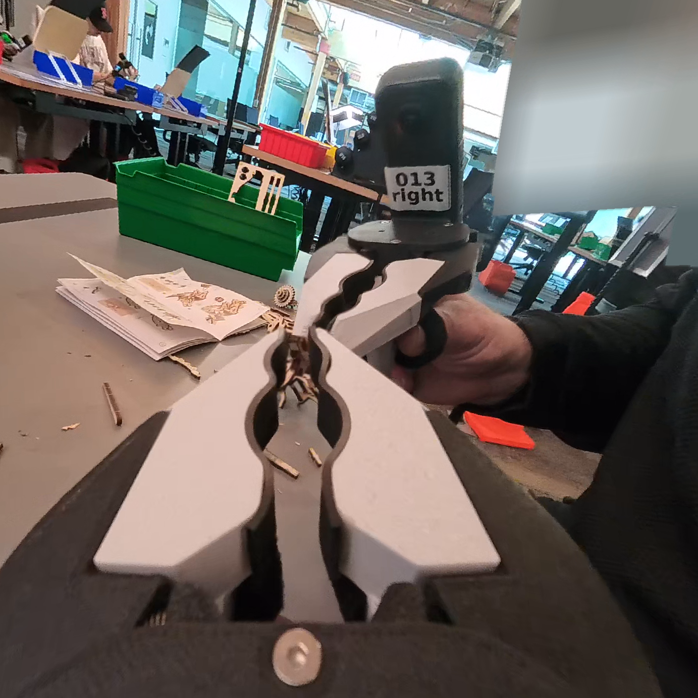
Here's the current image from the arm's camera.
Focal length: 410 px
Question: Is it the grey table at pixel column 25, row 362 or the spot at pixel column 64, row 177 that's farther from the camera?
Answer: spot at pixel column 64, row 177

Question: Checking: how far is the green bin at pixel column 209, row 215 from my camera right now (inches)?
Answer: 24

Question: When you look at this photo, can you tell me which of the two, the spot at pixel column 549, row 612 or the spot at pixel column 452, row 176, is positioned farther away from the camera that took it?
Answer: spot at pixel column 452, row 176

